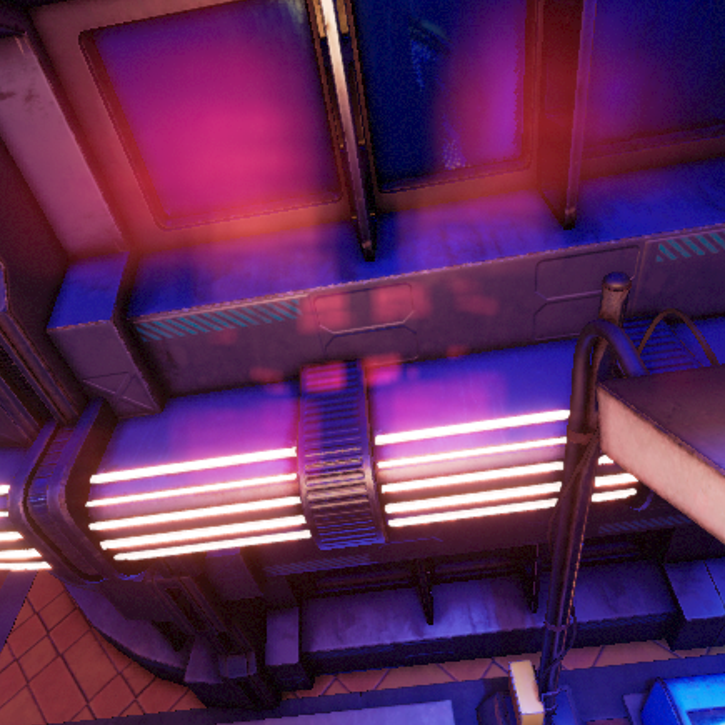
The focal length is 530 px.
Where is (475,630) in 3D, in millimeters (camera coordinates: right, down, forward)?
(1254, 2972, 6041)

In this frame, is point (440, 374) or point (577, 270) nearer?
point (577, 270)

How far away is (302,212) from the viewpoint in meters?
3.33

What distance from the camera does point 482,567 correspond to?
630 cm

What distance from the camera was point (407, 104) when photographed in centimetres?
311

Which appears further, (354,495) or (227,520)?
(227,520)

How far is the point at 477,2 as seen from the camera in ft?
9.18

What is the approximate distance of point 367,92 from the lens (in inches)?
120

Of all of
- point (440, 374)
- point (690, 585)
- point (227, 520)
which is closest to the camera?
point (227, 520)

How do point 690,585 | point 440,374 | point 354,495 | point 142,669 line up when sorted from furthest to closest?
point 142,669 → point 690,585 → point 440,374 → point 354,495

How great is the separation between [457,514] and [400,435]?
578 mm

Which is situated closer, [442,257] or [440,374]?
[442,257]

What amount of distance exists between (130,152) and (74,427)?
66.4 inches

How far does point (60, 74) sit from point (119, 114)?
1.08ft

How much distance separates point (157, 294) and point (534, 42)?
2575mm

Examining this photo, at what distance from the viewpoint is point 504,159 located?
11.0 feet

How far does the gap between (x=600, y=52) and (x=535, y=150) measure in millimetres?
613

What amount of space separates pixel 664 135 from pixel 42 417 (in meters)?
4.19

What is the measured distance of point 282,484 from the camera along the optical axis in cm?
296

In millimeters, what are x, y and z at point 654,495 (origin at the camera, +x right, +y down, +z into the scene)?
(1560, 710, 2899)

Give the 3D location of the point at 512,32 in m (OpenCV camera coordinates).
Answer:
(0.83, -1.83, 2.90)

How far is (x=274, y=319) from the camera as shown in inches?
126

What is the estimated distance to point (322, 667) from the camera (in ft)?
21.0
